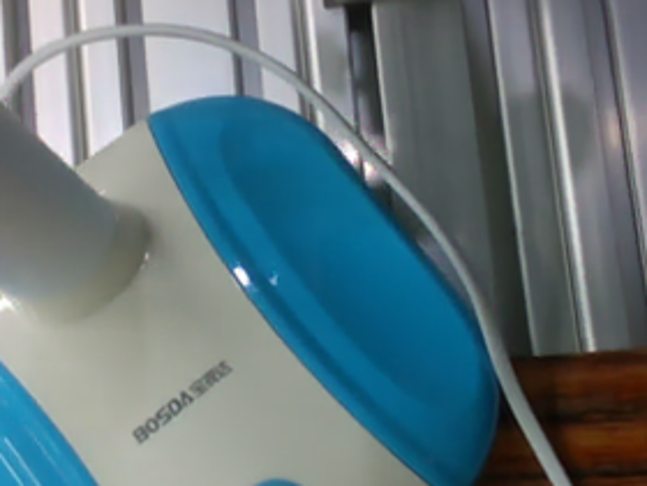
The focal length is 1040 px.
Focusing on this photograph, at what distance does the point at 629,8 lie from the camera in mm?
355

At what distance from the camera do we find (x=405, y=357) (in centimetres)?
30.5

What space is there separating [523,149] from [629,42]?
0.050 m

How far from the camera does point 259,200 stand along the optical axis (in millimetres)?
314

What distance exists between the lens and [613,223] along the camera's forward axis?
0.340m

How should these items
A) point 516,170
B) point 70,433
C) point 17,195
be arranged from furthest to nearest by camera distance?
point 516,170 → point 70,433 → point 17,195

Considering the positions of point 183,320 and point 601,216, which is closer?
point 183,320

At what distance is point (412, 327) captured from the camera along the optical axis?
309 mm

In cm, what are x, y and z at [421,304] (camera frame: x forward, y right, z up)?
(31.2, 2.9, -1.8)

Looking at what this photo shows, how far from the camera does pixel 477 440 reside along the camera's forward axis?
30.6cm

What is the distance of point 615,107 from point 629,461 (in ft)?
0.375

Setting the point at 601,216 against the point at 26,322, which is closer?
the point at 26,322

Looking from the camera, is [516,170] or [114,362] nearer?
[114,362]

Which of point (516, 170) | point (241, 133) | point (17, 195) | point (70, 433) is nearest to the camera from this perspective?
point (17, 195)

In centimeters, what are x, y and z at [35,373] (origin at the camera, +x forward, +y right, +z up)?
(30.1, -8.4, -3.8)

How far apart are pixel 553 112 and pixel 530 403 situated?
0.315 feet

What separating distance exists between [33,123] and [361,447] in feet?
0.522

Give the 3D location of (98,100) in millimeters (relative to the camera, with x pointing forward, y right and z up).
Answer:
(356, -77, 48)

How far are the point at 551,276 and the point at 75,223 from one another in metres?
0.157

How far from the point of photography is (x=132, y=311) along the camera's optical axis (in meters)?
0.303

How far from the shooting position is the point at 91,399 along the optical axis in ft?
0.979

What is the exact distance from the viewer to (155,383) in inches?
11.75

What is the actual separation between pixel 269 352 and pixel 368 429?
3.6cm
